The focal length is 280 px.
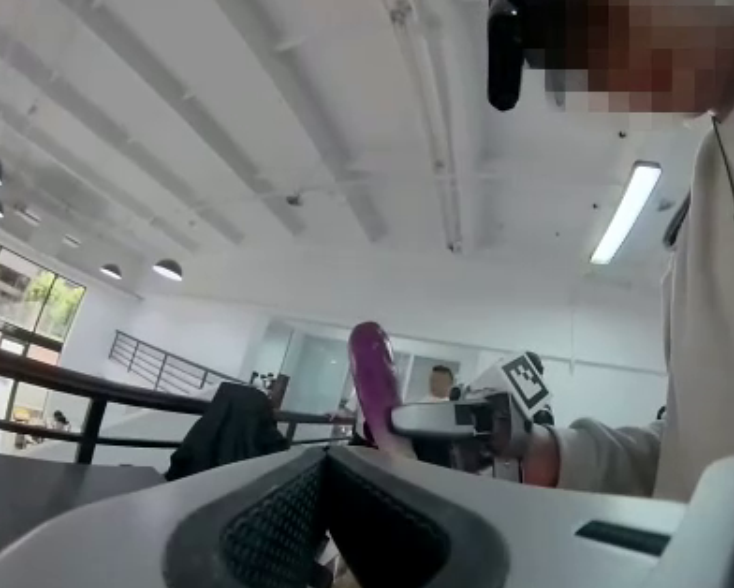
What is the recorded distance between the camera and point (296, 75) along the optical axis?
2.22 m

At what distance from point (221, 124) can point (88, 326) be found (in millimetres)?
5997

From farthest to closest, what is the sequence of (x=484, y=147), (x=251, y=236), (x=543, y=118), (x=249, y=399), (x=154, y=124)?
(x=251, y=236), (x=154, y=124), (x=484, y=147), (x=543, y=118), (x=249, y=399)

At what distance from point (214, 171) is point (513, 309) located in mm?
4509

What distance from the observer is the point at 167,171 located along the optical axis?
3.69 metres

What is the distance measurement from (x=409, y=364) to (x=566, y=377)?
2669 millimetres

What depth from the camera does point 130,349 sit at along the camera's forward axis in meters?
5.18

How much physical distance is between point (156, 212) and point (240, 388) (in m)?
5.32

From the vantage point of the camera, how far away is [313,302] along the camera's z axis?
175.89 inches

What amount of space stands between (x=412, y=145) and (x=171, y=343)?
5.81 meters

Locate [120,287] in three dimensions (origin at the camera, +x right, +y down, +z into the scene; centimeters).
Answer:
(-591.8, -22.9, 535.3)

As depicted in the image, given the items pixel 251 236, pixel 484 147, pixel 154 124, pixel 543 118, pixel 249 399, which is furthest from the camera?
pixel 251 236

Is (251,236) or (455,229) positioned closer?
(455,229)

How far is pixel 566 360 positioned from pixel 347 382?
145.96 inches

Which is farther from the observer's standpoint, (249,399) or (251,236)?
(251,236)

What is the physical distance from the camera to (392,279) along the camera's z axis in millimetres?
4153

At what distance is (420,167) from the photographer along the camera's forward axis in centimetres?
296.8

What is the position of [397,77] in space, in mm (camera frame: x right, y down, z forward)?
(304, -1820, 2091)

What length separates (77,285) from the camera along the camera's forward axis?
188.67 inches

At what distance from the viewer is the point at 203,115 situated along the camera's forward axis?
279.3cm

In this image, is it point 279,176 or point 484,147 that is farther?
point 279,176

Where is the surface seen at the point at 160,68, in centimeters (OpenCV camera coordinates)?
(-218.6, -258.0, 217.1)

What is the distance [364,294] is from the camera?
4219 mm
